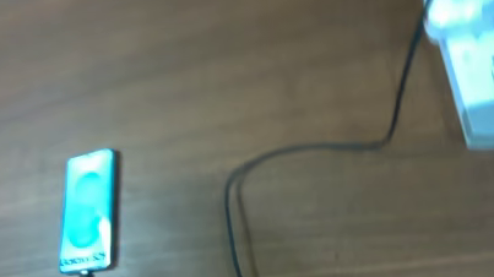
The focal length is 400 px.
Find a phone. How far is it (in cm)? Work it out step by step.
Location: (87, 251)
Edges: (86, 271), (93, 153)
Size in the image = sqrt((93 - 86)**2 + (271 - 153)**2) = 118 px
Actual size ~ 14.4 cm
Distance from the camera = focal length * actual size / size in the image = 400 * 14.4 / 118 = 48.8 cm
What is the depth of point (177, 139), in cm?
46.5
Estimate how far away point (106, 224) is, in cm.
44.8
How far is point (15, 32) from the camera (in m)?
0.644
